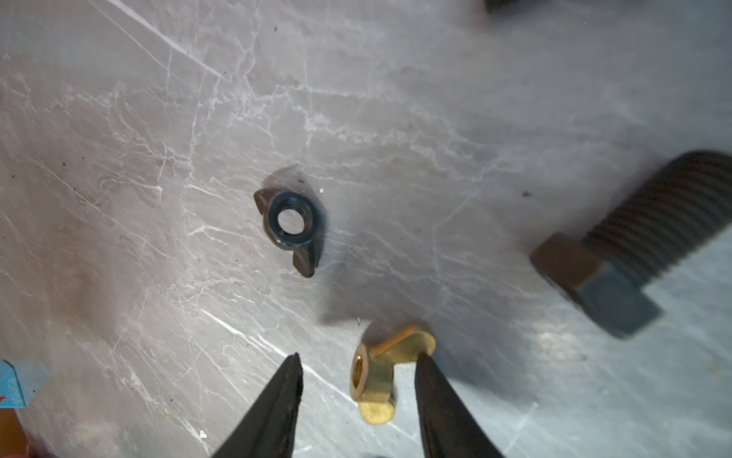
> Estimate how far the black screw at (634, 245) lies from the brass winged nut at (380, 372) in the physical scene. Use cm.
8.1 centimeters.
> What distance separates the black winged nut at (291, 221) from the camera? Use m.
0.111 meters.
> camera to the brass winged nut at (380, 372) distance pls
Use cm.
9.6 centimeters.
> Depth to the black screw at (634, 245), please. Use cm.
5.7 centimeters.
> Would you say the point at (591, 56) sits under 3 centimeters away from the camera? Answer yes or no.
No.
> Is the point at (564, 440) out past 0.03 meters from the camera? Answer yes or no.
Yes.
